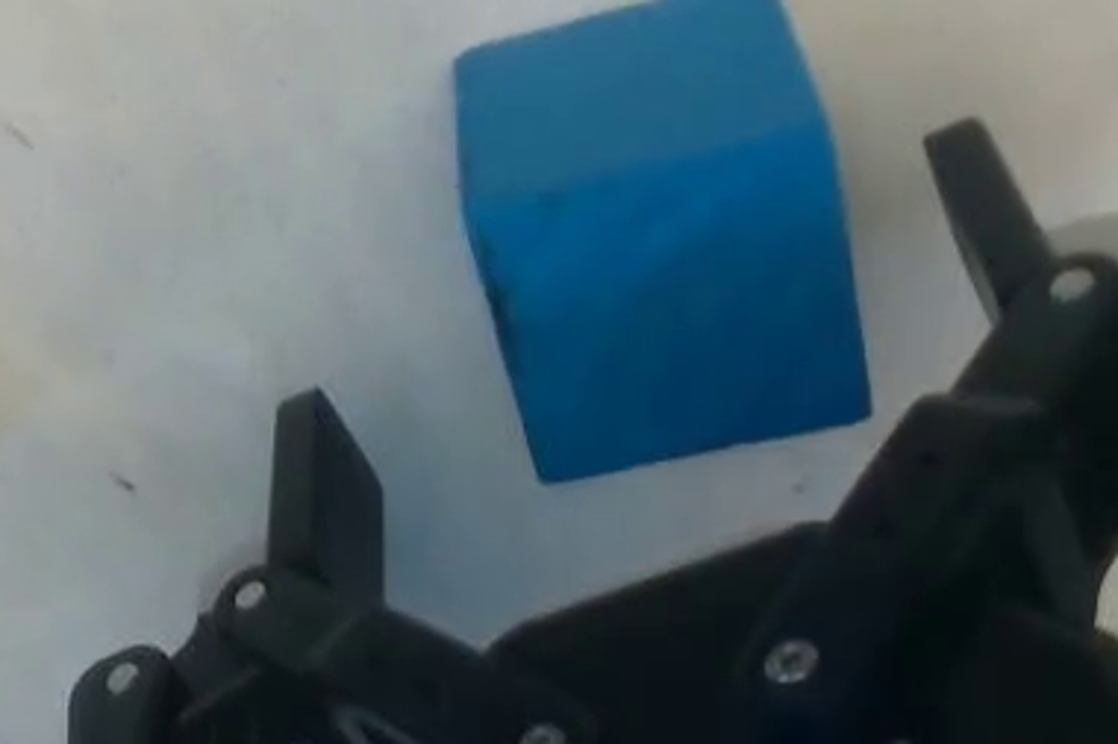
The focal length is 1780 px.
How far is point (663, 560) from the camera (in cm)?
33.8
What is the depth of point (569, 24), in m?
0.272
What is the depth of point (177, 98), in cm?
28.4
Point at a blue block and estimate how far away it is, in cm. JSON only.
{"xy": [642, 148], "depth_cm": 23.7}
